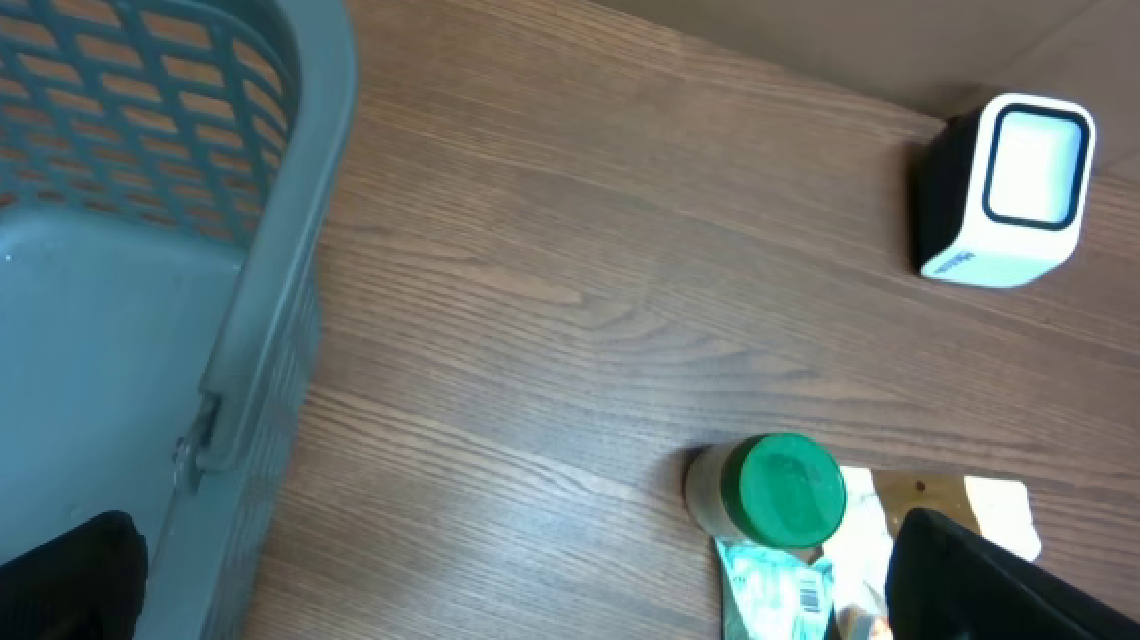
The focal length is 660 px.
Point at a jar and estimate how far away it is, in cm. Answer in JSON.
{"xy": [764, 481], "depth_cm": 37.6}
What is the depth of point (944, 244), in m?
0.484
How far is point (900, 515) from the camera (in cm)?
44.9
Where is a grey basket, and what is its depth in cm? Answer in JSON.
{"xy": [90, 177], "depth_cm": 37.5}
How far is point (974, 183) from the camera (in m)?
0.464
